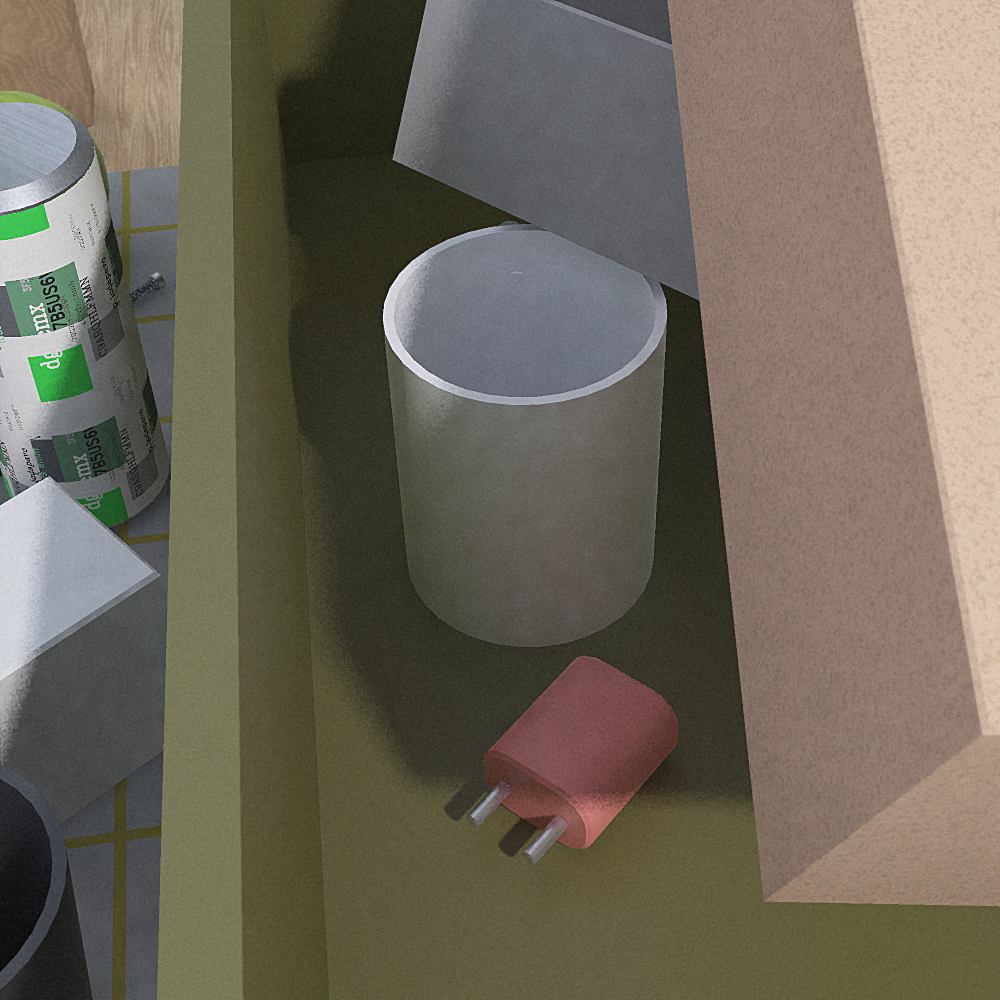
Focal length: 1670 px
Question: Find the depth of the can at column 69, row 327. Use centimeters.
Answer: Roughly 48.5 cm.

Question: Does the spot at pixel column 588, row 193 appear closer to the camera than the bolt at column 148, row 287 in this picture?
Answer: Yes.

Question: Measure the straight-line distance from the charger at column 578, row 755 to the can at column 69, row 327. Use centimeters.
Answer: Roughly 19.2 cm.

Question: camera to the spot at pixel column 934, row 416 distance pls
Use centimeters.
Answer: Roughly 23.6 cm.

Question: What's the z-distance of the mug at column 526, row 473 from the camera, in centimeters?
Answer: Roughly 45.2 cm.

Question: If I'm looking through this camera, how far away is the spot at pixel column 736, row 529, in centimeters?
Answer: Roughly 31.3 cm.

